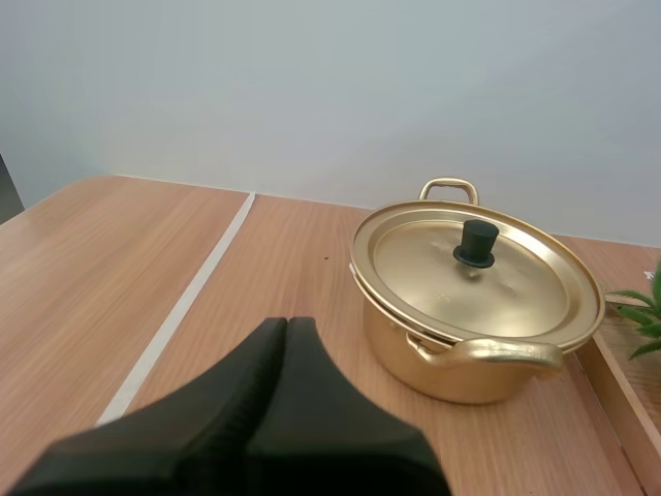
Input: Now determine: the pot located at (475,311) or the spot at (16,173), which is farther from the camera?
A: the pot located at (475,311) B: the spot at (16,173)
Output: B
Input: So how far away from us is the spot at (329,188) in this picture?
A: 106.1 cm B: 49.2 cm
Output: B
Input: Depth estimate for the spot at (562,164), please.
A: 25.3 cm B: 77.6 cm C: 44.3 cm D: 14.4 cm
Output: C
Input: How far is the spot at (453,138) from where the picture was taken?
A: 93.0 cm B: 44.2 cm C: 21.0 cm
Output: B
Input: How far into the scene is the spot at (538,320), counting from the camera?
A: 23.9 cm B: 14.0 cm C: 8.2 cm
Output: A
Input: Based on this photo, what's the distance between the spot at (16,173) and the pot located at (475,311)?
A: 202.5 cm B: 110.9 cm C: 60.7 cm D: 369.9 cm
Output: C
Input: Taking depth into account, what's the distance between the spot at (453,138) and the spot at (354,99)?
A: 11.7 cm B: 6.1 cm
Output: A
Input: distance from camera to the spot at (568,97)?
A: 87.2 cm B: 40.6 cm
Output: B
